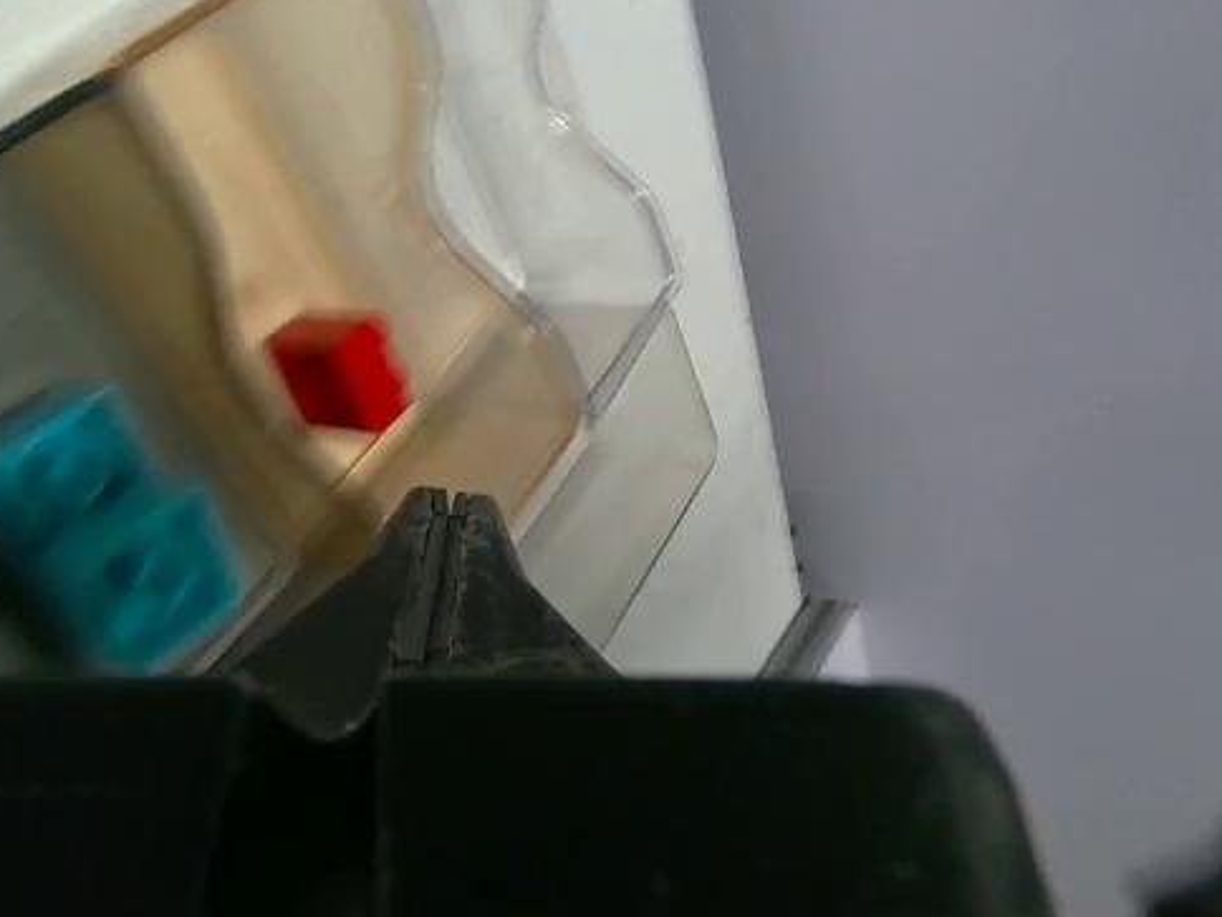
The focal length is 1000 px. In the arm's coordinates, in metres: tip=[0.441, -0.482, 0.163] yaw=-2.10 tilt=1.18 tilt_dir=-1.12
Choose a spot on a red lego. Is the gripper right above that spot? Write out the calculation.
Red lego: at (337, 357)
Where the gripper would land: (47, 474)
Offset right in the picture ~ 0.077 m
Offset up in the picture ~ 0.028 m
Picture right, in the arm's axes = (cos(yaw), sin(yaw)) = (cos(-2.10), sin(-2.10)) = (-0.505, -0.863)
Picture up, in the arm's axes = (-sin(yaw), cos(yaw)) = (0.863, -0.505)
Move = offset right * picture right + offset up * picture up = 0.077 * (-0.505, -0.863) + 0.028 * (0.863, -0.505) = (-0.015, -0.081) m
Target = tip + move = (0.441, -0.482) + (-0.015, -0.081) = (0.426, -0.563) m
Length of the move = sqrt((-0.015)**2 + (-0.081)**2) = 0.082 m
Lined up (within 0.02 m)? 0.082 >= 0.02, so no
